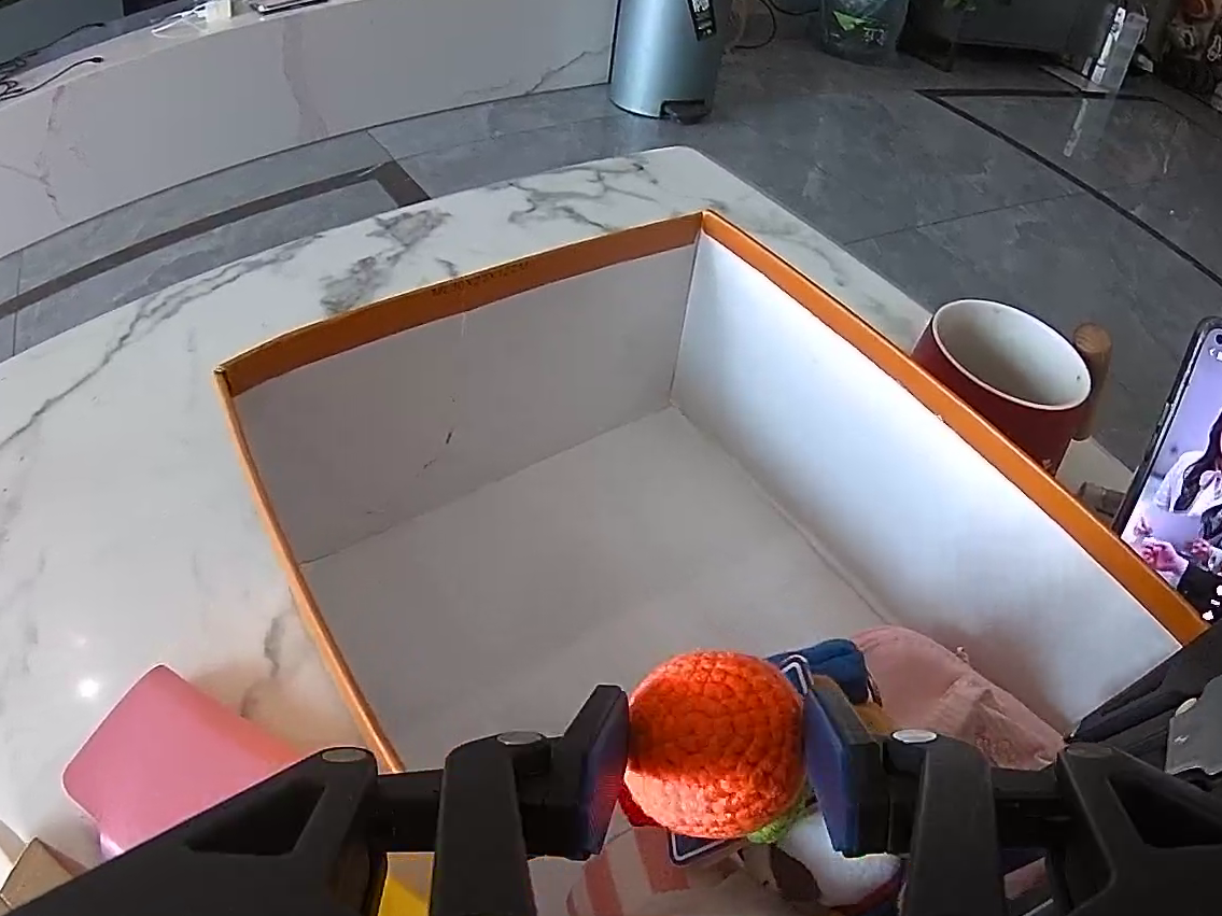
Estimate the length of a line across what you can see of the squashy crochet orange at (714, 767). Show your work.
Real size ≈ 3.6 cm
Edge pixels: (712, 840), (719, 651)
Size in pixels = √((719 - 712)² + (840 - 651)²) = 189 px
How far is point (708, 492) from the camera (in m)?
0.375
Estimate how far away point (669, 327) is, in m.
0.367
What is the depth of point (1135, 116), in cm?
269.6
